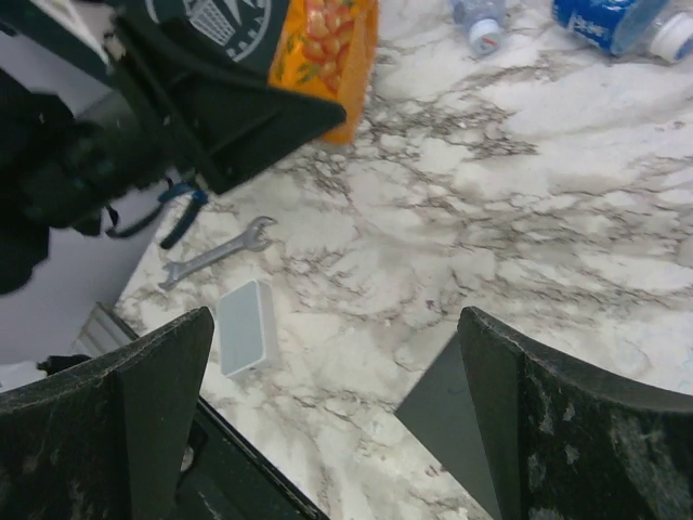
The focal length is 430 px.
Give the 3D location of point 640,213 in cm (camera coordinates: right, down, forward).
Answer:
(22.4, -3.8, 32.3)

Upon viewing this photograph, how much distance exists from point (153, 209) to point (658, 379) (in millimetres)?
729

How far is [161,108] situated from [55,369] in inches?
13.55

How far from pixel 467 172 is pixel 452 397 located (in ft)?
0.718

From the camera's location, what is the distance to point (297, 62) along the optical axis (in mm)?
229

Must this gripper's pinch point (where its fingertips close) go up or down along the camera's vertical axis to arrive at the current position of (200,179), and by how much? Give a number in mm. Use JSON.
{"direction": "up", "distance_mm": 67}

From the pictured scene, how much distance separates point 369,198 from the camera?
47.9 cm

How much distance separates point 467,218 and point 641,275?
14.9 cm

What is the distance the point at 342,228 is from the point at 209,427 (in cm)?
27.4

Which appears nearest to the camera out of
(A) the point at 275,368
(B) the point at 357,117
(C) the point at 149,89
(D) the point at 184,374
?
(D) the point at 184,374

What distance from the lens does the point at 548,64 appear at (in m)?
0.417

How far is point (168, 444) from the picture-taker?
0.115 m

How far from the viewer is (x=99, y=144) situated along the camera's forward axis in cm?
24.4

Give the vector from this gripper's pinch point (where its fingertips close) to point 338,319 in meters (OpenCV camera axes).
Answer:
(-0.006, 0.039, 0.293)

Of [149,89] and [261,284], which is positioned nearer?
[149,89]

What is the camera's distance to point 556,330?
326 mm

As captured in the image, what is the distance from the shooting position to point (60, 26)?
38.1cm

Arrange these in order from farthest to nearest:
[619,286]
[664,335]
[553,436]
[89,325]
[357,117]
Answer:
[89,325]
[619,286]
[664,335]
[357,117]
[553,436]

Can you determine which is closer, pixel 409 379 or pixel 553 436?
pixel 553 436

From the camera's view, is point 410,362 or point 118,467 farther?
point 410,362

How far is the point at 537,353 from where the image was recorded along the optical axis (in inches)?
3.83

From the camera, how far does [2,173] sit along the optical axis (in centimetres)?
24.9

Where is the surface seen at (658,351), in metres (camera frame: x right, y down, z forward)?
(0.211, 0.060, 0.286)

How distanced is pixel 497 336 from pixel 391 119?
17.30 inches

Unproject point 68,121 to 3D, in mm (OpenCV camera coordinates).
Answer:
(-167, -84, 250)

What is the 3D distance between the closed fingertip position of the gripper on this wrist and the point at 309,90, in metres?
0.143

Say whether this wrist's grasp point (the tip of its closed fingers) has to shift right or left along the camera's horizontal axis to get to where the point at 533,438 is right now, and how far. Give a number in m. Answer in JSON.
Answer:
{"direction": "right", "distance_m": 0.044}
